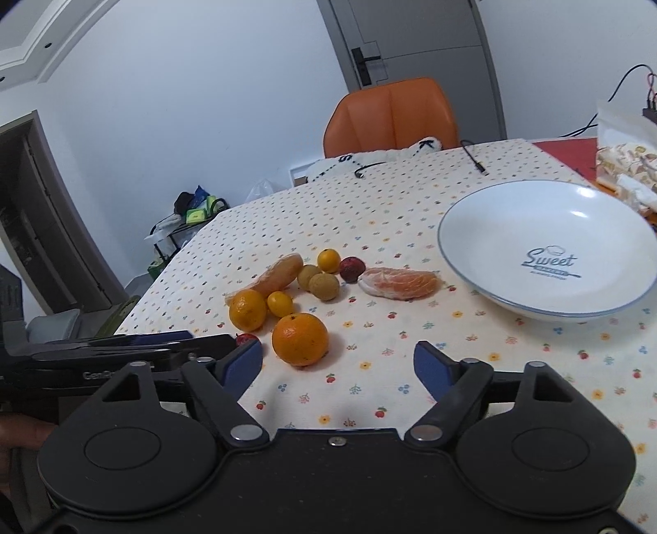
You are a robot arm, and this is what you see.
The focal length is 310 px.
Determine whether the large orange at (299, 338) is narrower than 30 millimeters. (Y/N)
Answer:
N
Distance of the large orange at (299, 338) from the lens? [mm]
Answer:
213
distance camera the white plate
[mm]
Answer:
232
